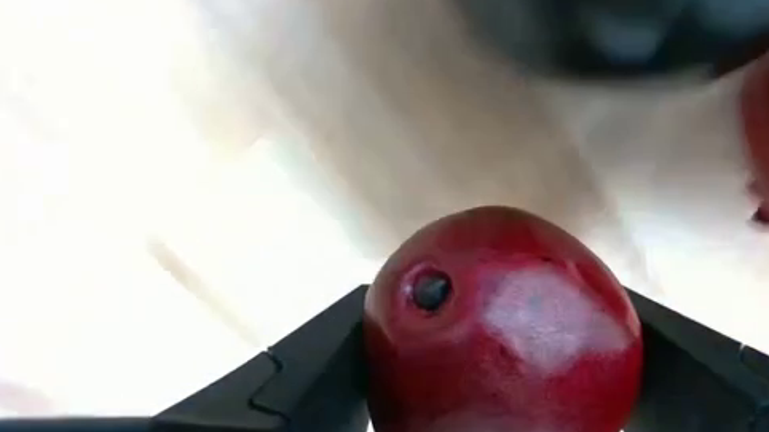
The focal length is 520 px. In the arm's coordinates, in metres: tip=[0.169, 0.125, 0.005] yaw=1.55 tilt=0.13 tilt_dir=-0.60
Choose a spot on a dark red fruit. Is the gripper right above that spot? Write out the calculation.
Dark red fruit: pixel (498, 356)
Spot straight below the gripper: (498, 310)
Gap right in the picture ≈ -0.001 m
Gap up in the picture ≈ 0.016 m (measured parallel to the ground, though from here the point appears below the landing spot)
Picture right, in the arm's axes = (cos(yaw), sin(yaw)) = (cos(1.55), sin(1.55)) = (0.021, 1.000)
Picture up, in the arm's axes = (-sin(yaw), cos(yaw)) = (-1.000, 0.021)
Move = gap right * picture right + gap up * picture up = -0.001 * (0.021, 1.000) + 0.016 * (-1.000, 0.021) = (-0.016, -0.001) m
Target = tip + move = (0.169, 0.125) + (-0.016, -0.001) = (0.153, 0.124) m
Length of the move = sqrt((-0.016)^2 + (-0.001)^2) = 0.016 m
Lined up (within 0.02 m)? 0.016 < 0.02, so yes
